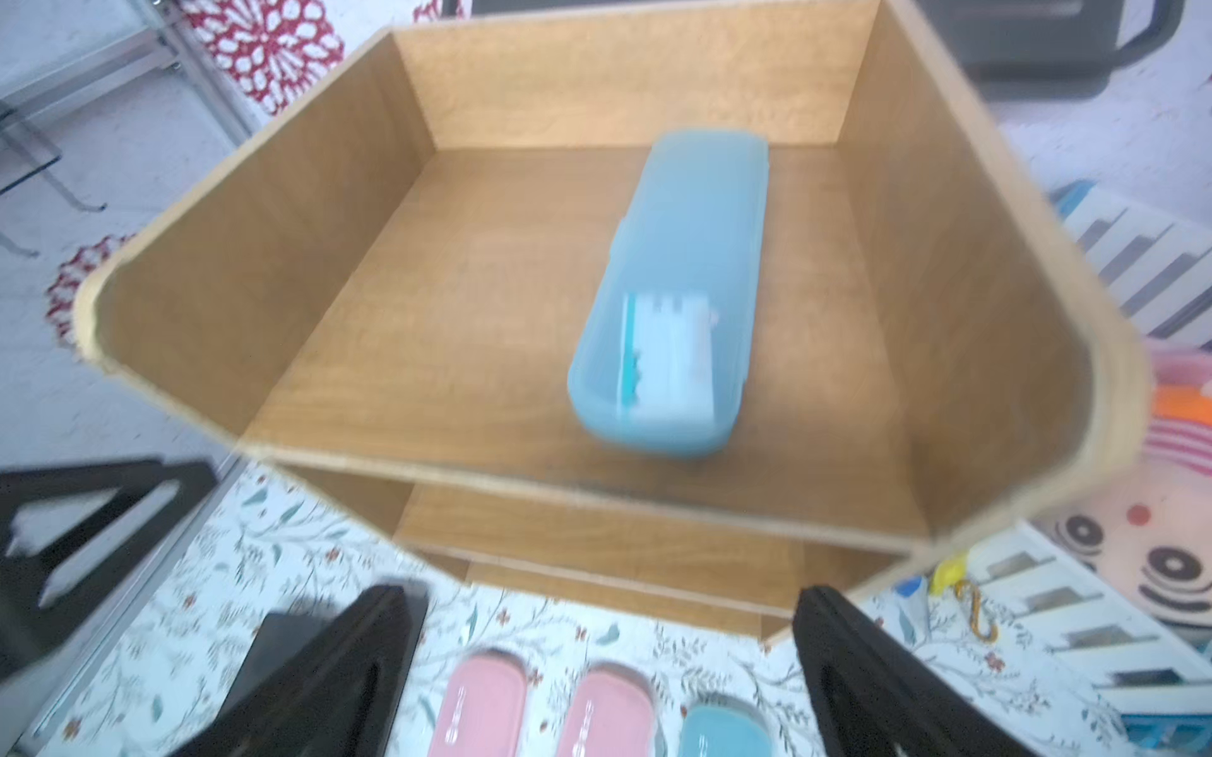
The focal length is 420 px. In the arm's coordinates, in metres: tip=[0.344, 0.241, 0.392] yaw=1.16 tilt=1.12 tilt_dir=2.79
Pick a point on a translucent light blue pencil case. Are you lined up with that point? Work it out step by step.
Translucent light blue pencil case: pixel (658, 371)
Spot straight below the gripper: (651, 700)
Gap right in the picture ~ 0.018 m
Gap up in the picture ~ 0.091 m
Picture right, in the arm's axes = (cos(yaw), sin(yaw)) = (cos(1.16), sin(1.16)) = (0.399, 0.917)
Picture up, in the arm's axes = (-sin(yaw), cos(yaw)) = (-0.917, 0.399)
Move = gap right * picture right + gap up * picture up = 0.018 * (0.399, 0.917) + 0.091 * (-0.917, 0.399) = (-0.076, 0.053) m
Goal = tip + move = (0.344, 0.241) + (-0.076, 0.053) = (0.268, 0.294) m
Length of the move = sqrt((-0.076)**2 + 0.053**2) = 0.093 m
Lined up (within 0.02 m)? 0.093 >= 0.02, so no
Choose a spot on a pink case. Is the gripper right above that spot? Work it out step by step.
Pink case: pixel (477, 729)
Spot straight below the gripper: (651, 700)
Gap right in the picture ~ -0.165 m
Gap up in the picture ~ -0.022 m
Picture right, in the arm's axes = (cos(yaw), sin(yaw)) = (cos(1.16), sin(1.16)) = (0.399, 0.917)
Picture up, in the arm's axes = (-sin(yaw), cos(yaw)) = (-0.917, 0.399)
Move = gap right * picture right + gap up * picture up = -0.165 * (0.399, 0.917) + (-0.022) * (-0.917, 0.399) = (-0.046, -0.160) m
Goal = tip + move = (0.344, 0.241) + (-0.046, -0.160) = (0.298, 0.081) m
Length of the move = sqrt((-0.046)**2 + (-0.160)**2) = 0.166 m
Lined up (within 0.02 m)? 0.166 >= 0.02, so no
